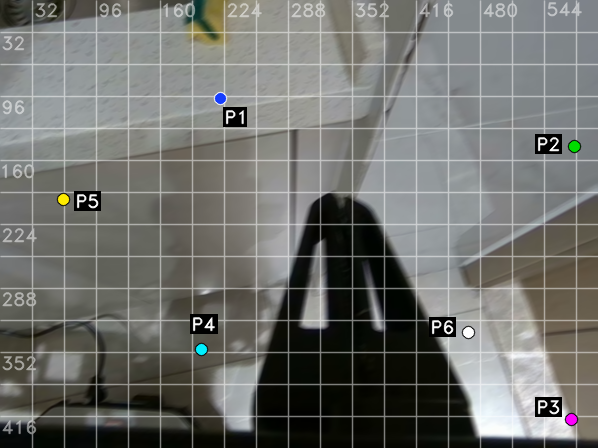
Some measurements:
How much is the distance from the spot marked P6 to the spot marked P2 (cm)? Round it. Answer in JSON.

{"result_cm": 73}

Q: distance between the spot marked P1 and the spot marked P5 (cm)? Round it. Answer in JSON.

{"result_cm": 23}

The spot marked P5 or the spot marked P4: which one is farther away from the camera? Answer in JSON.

{"result": "spot marked P4"}

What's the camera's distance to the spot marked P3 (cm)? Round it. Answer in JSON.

{"result_cm": 105}

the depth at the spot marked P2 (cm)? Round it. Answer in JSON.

{"result_cm": 47}

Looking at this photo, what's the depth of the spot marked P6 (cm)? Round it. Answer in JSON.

{"result_cm": 108}

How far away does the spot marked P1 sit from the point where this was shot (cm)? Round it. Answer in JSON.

{"result_cm": 29}

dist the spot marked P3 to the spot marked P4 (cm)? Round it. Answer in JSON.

{"result_cm": 100}

